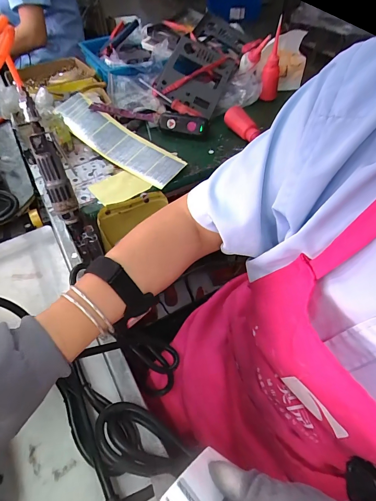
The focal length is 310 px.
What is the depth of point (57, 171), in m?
0.503
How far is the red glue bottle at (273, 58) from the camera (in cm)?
81.2
